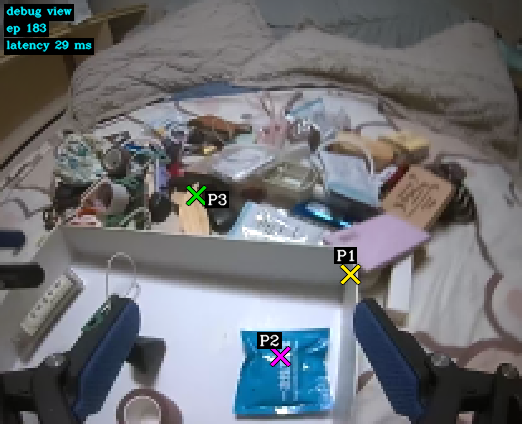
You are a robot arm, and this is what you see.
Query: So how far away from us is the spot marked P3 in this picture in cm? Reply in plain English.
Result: The estimated depth of the spot marked P3 from the camera is 31.6 cm.
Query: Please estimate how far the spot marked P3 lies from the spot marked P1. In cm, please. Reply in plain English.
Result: The distance from the spot marked P3 to the spot marked P1 is 19.3 cm.
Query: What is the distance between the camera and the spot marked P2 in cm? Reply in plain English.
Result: The spot marked P2 is at a depth of 17.6 cm.
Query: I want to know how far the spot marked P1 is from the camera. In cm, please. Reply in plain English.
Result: The z-distance from the camera to the spot marked P1 is 20.0 cm.
